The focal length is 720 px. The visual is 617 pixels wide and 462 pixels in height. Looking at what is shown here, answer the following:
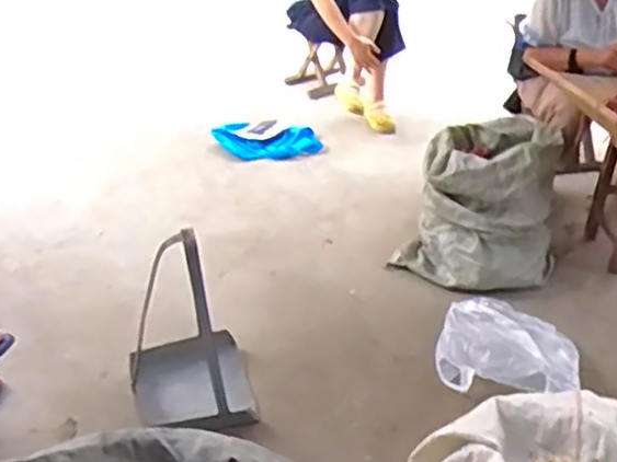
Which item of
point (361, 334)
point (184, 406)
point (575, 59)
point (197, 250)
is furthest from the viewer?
point (575, 59)

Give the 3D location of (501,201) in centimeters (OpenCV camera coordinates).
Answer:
(58.4, -8.8, 216.9)

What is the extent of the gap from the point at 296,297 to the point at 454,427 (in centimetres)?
82.4

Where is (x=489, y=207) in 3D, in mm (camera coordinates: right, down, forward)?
(547, -71, 2171)

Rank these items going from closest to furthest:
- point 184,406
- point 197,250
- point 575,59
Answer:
point 197,250
point 184,406
point 575,59

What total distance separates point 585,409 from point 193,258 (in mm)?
865

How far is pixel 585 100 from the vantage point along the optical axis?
201.1 centimetres

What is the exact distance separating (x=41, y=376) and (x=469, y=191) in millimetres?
1306

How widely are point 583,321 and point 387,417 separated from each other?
2.404ft

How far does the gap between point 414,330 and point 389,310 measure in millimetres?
103

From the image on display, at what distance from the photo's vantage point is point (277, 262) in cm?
227.4

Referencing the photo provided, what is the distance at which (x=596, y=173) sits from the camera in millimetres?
2459

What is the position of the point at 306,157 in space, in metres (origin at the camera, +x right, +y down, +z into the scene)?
(-0.008, -0.283, 2.773)

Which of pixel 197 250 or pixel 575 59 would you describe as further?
pixel 575 59

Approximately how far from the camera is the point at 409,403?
1.84m

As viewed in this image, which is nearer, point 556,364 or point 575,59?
point 556,364

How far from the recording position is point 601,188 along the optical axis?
235.8 cm

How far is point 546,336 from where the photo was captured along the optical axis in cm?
194.6

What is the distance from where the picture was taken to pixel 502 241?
2.15 metres

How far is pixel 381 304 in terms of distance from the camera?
2105mm

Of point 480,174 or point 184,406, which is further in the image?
point 480,174

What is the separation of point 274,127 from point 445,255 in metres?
1.04

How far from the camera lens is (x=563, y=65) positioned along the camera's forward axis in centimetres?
234.6
